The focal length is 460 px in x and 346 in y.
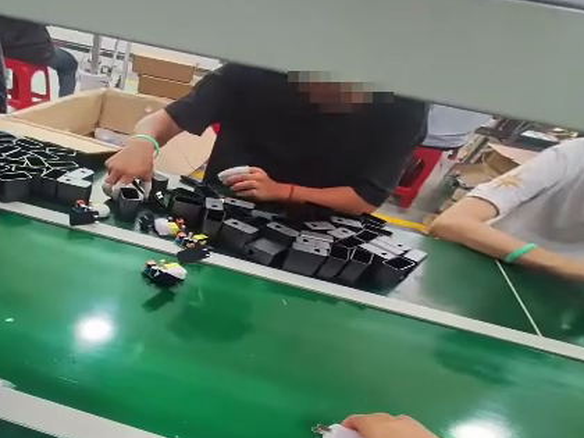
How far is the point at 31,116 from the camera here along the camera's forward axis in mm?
1254

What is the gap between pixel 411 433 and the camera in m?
0.382

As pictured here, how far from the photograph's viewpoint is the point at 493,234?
3.919ft

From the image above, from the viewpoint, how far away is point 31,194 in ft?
2.605

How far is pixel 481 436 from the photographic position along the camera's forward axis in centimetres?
59.4

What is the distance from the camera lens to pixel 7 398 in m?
0.345

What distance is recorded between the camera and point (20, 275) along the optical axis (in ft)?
2.677

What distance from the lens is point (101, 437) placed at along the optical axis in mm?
351
